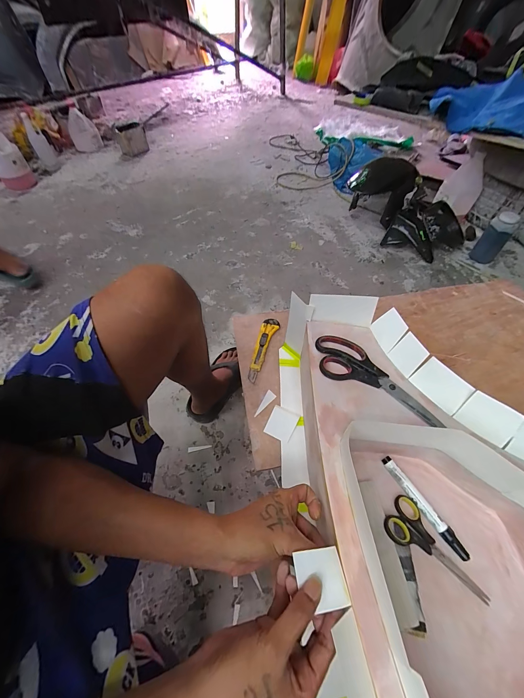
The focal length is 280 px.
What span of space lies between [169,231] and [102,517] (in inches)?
53.00

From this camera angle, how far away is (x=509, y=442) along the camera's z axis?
363 mm

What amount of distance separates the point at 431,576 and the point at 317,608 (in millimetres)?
181

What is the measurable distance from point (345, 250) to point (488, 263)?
1.952 ft

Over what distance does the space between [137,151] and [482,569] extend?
2.469 m

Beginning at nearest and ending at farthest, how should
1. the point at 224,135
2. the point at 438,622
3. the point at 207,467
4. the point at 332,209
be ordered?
1. the point at 438,622
2. the point at 207,467
3. the point at 332,209
4. the point at 224,135

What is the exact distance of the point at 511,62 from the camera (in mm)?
1250

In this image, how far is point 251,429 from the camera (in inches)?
20.30

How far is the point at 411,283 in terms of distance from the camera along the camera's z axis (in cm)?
112.2

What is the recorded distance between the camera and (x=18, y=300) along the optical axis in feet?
3.380

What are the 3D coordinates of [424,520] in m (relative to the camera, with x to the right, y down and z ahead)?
(0.221, 0.234, 0.377)

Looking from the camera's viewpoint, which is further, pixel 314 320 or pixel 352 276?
pixel 352 276

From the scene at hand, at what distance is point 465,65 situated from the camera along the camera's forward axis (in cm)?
125.1

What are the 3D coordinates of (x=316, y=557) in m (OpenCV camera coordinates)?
(0.057, 0.218, 0.289)

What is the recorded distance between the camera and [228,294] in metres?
1.062

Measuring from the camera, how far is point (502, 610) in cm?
33.3

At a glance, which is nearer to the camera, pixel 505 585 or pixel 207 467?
pixel 505 585

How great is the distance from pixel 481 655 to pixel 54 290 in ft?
4.690

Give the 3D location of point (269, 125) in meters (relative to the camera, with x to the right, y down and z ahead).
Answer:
(0.060, -1.736, 2.147)

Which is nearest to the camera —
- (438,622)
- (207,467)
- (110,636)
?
(110,636)

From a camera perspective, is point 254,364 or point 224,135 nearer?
point 254,364

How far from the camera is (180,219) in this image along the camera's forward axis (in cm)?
135.0

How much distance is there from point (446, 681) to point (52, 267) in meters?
1.534
